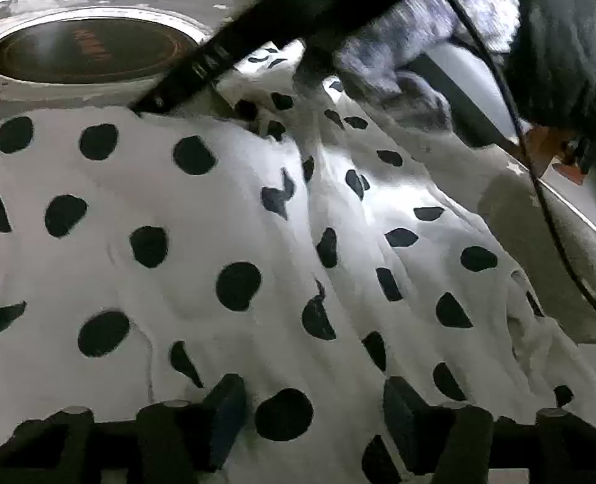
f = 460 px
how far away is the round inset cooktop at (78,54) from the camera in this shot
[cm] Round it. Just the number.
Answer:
40
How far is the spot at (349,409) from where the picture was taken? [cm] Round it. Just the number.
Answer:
16
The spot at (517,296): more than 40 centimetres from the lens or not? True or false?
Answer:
false
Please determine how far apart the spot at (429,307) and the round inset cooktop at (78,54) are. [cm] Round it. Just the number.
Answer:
41
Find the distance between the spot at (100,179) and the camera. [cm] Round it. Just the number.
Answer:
19
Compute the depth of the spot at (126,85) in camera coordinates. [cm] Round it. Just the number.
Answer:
35
